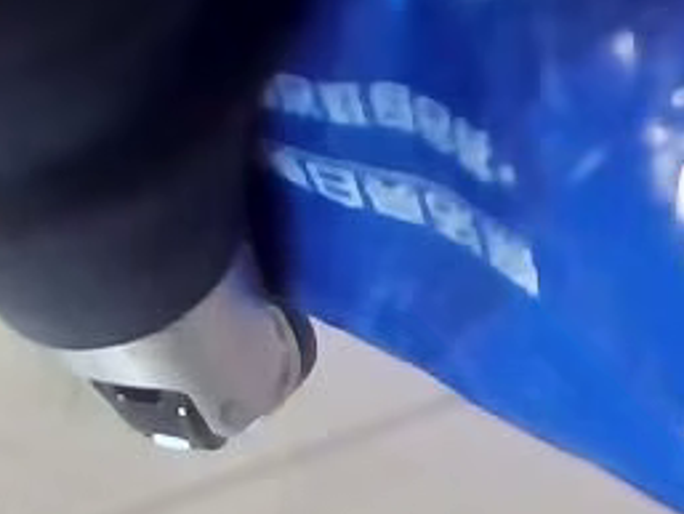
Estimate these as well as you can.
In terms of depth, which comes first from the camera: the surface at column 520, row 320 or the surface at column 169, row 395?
The surface at column 520, row 320 is nearer the lens.
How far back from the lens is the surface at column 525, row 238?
Its depth is about 2.8 inches.
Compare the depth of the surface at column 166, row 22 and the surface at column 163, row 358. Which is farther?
The surface at column 163, row 358.
